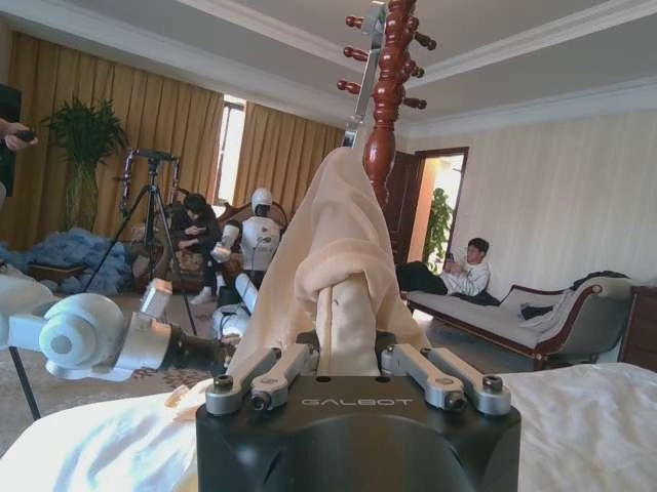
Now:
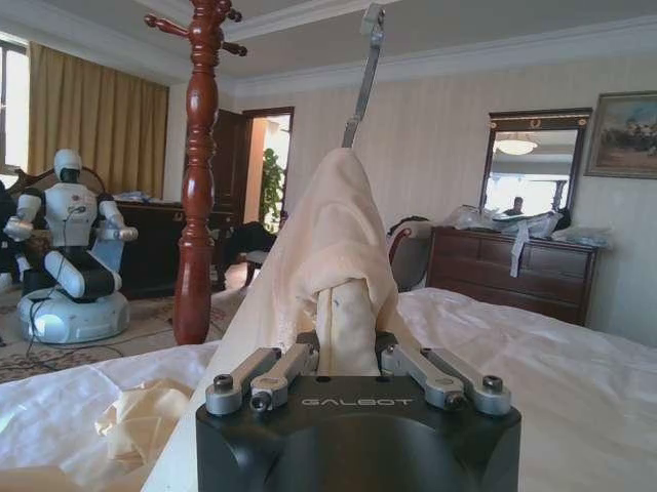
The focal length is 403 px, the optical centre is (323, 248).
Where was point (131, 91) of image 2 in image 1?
[317, 136]
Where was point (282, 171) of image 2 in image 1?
[451, 211]
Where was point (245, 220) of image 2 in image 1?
[409, 260]
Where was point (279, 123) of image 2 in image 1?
[452, 163]
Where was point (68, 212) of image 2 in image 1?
[257, 241]
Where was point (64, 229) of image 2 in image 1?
[252, 255]
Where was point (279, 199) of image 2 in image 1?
[446, 239]
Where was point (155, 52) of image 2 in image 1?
[340, 102]
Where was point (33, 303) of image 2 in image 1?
[223, 316]
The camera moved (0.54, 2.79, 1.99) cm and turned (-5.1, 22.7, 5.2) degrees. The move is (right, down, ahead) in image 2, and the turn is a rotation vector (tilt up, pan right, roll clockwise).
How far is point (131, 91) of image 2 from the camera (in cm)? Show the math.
In image 1: (317, 136)
Lens distortion: small
Corrected for the turn = (317, 136) rotated by (5.1, -22.7, -5.2) degrees = (131, 92)
Disparity in y = 92 - 91 = 1 px, too small to triangulate
Depth: about 500.8 cm
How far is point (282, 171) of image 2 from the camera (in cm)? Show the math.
In image 1: (451, 211)
Lens distortion: small
Corrected for the turn = (451, 211) rotated by (5.1, -22.7, -5.2) degrees = (282, 172)
Disparity in y = 172 - 171 = 1 px, too small to triangulate
Depth: about 542.0 cm
